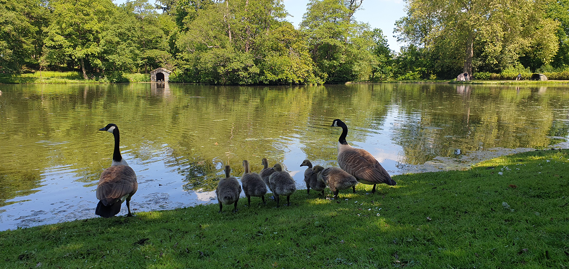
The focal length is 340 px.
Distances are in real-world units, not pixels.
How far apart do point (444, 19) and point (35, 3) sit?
3404 inches

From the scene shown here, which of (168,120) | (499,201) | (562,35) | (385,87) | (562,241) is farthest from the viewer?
(562,35)

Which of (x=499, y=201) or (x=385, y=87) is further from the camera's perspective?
(x=385, y=87)

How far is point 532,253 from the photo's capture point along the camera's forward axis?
4.67 m

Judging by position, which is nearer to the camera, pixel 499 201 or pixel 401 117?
pixel 499 201

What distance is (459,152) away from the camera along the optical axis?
14516 mm

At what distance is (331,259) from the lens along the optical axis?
17.3ft

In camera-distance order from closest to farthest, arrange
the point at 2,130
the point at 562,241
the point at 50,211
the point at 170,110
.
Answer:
the point at 562,241 < the point at 50,211 < the point at 2,130 < the point at 170,110

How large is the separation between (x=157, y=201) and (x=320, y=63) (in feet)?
230

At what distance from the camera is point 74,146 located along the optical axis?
15336 millimetres

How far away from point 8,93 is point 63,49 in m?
35.6

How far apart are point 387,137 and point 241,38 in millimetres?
51537

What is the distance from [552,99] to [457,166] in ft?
108

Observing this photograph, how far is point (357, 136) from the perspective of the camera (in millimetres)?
18375

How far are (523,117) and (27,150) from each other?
29.5 metres

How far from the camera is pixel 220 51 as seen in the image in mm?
60062

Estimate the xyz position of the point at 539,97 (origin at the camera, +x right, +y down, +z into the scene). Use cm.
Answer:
(2906, -424, 3912)

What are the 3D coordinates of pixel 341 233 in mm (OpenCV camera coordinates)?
(1015, 1769, 6129)

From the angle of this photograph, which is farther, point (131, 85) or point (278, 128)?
point (131, 85)

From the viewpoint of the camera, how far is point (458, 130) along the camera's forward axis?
65.0ft

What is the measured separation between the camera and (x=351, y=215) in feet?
22.8

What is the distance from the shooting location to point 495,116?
2500cm

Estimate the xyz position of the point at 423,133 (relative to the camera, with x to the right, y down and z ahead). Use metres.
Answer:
(7.72, -0.07, 19.06)
